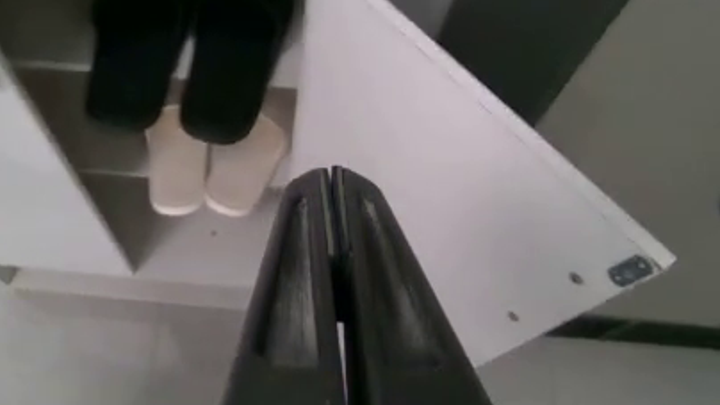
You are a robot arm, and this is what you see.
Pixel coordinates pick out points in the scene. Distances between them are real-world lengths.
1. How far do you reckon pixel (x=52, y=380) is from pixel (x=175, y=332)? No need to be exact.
roughly 26 cm
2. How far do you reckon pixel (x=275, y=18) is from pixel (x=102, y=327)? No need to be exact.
roughly 84 cm
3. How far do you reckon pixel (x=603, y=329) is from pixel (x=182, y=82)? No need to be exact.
roughly 94 cm
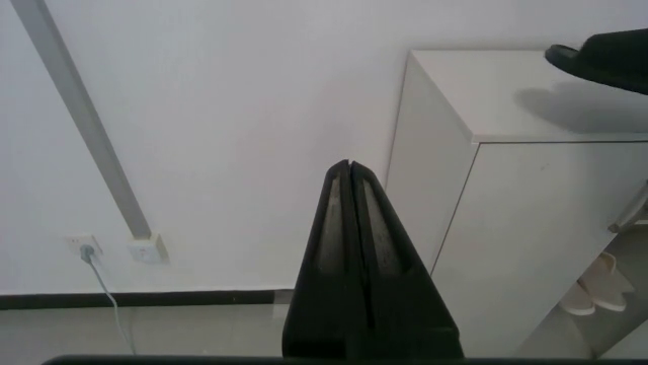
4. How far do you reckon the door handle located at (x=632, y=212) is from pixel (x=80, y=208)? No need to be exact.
roughly 102 cm
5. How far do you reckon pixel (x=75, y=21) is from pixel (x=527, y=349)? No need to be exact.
roughly 117 cm
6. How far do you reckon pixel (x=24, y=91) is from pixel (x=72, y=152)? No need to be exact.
roughly 13 cm
